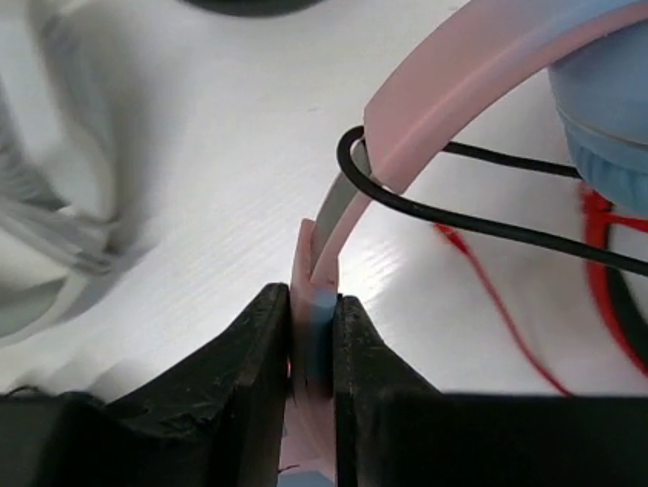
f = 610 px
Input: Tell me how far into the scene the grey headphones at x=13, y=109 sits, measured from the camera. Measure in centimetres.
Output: 27.1
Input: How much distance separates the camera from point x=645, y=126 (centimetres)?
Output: 9.8
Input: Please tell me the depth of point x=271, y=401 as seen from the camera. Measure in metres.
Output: 0.111
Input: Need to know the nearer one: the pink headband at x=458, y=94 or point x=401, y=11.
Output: pink headband at x=458, y=94
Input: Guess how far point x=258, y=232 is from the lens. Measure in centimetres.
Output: 34.5
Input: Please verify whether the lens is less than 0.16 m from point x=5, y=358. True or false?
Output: false
